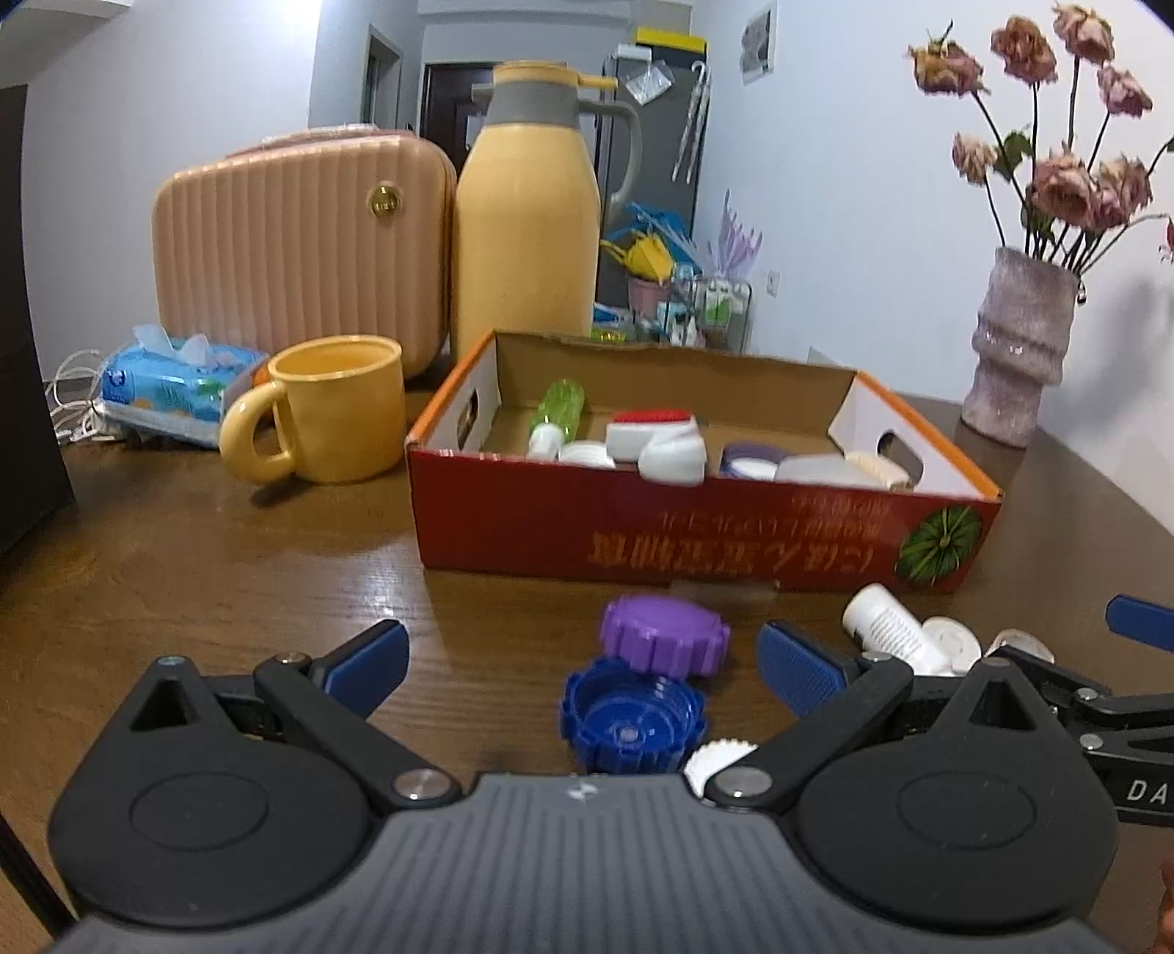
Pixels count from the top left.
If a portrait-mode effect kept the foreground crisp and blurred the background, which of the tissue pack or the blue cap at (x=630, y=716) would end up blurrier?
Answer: the tissue pack
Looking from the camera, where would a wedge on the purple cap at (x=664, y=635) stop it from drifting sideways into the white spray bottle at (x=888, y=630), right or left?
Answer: right
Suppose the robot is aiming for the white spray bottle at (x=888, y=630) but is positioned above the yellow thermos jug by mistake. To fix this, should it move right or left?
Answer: right
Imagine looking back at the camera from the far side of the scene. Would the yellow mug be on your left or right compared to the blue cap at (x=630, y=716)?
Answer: right
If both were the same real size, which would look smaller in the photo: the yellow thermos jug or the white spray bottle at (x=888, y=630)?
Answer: the yellow thermos jug
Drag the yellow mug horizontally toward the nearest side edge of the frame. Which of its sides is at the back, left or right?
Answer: right
